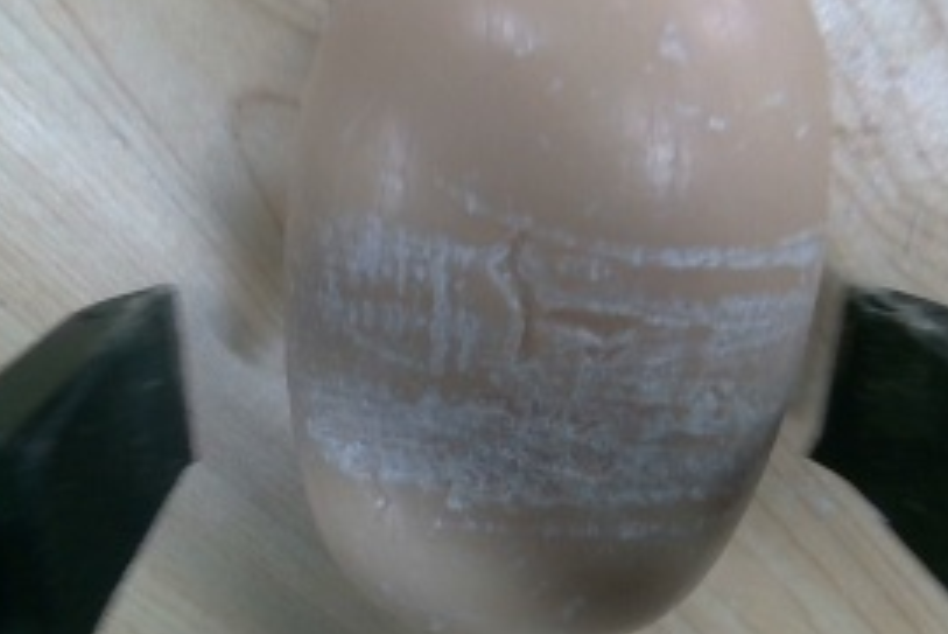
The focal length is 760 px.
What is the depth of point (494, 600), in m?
0.082
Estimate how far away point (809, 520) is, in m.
0.113
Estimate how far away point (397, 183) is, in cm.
6.9
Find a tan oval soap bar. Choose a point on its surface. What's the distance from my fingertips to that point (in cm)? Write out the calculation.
Where the fingertips would meet: pixel (524, 345), depth ≈ 11.2 cm
Tan oval soap bar: pixel (561, 187), depth ≈ 6.7 cm
Forward = object depth - fingertip depth = 6.7 - 11.2 = -4.5 cm
Right of the fingertips ≈ 0.0 cm
Down from the fingertips ≈ -1.6 cm
Straight-line distance = √(forward² + right² + down²) = √((-4.5)² + 0.0² + (-1.6)²) = 4.8 cm
